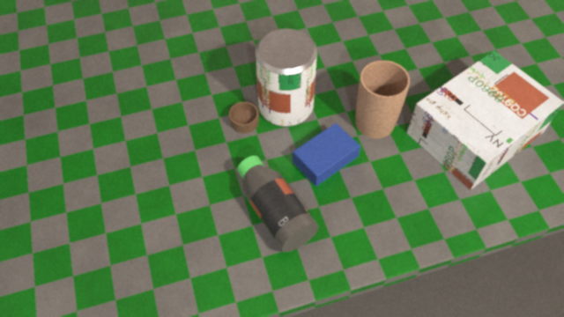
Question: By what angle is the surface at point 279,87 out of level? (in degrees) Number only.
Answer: 90

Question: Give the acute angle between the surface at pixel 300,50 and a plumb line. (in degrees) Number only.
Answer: 90

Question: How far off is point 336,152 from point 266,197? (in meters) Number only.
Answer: 0.113

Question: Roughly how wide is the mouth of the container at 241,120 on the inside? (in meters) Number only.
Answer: 0.035

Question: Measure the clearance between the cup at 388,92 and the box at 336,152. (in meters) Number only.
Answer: 0.026

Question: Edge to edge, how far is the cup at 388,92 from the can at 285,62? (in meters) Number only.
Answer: 0.055

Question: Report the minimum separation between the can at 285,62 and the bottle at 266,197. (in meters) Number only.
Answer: 0.069

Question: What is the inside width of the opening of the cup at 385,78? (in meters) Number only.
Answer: 0.054

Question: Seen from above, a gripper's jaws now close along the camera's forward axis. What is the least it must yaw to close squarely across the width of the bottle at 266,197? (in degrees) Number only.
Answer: 58

